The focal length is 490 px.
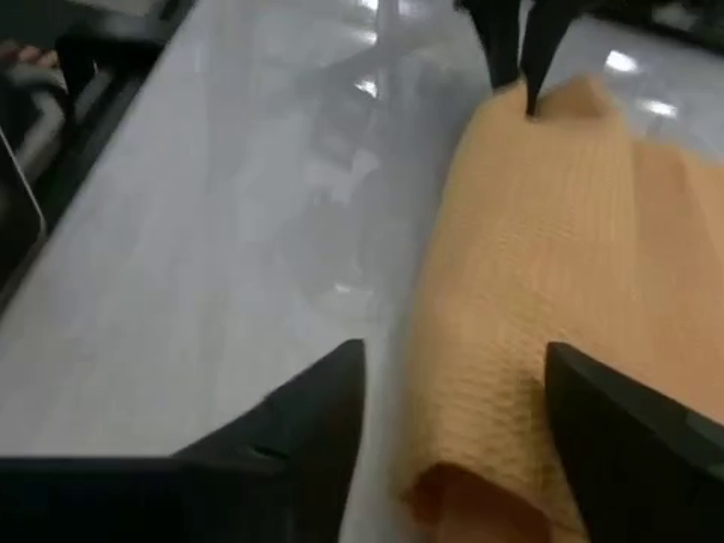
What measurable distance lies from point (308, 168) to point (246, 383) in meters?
0.099

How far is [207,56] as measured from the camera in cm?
24.0

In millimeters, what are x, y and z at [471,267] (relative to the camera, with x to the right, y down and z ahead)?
(31, -1, 136)

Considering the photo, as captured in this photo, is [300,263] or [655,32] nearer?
[300,263]

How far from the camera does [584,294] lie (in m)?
0.139

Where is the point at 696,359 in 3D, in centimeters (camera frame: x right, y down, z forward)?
(12.3, 3.2, 16.7)

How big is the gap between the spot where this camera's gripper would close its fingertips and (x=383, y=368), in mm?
41

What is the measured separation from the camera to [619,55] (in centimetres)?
40.9

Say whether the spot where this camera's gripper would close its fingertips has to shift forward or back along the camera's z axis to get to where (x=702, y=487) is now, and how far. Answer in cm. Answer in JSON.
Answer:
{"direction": "back", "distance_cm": 5.5}

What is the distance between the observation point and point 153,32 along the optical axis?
0.244 metres

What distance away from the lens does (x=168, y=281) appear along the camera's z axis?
14.9cm

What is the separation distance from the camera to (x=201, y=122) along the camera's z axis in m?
0.204

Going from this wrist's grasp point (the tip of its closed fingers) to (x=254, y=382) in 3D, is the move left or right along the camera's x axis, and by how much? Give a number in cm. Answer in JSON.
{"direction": "left", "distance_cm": 5.0}

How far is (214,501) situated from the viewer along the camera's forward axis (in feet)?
0.137

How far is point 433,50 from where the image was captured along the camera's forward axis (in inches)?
12.42

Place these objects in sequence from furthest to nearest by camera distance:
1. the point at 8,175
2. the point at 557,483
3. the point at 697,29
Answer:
the point at 697,29 > the point at 8,175 > the point at 557,483

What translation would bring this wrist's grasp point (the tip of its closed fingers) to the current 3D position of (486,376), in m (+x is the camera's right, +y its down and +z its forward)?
(0.007, 0.005, 0.003)

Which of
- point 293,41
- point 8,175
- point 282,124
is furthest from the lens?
point 293,41

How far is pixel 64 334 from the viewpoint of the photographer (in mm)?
132

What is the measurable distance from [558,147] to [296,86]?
12.9 cm

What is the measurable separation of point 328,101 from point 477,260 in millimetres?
138

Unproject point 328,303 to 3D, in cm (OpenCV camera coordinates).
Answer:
(-1.0, 1.0, 15.6)

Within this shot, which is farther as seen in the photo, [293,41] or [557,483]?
[293,41]

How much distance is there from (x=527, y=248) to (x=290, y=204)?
8.8 cm

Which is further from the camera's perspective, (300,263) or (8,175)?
(300,263)

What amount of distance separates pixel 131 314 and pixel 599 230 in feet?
0.483

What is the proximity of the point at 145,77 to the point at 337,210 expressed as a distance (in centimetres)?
10.9
